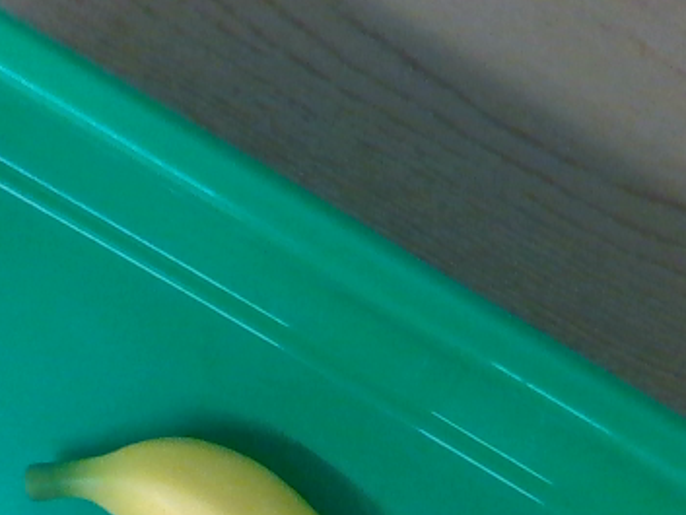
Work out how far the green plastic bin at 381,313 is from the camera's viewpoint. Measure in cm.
23.2 centimeters
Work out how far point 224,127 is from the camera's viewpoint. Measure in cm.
36.2 centimeters
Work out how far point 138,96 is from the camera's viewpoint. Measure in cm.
23.1 centimeters
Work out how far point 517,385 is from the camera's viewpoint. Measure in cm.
23.0 centimeters
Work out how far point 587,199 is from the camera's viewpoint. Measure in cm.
36.2 centimeters
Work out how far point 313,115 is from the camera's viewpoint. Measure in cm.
36.3 centimeters
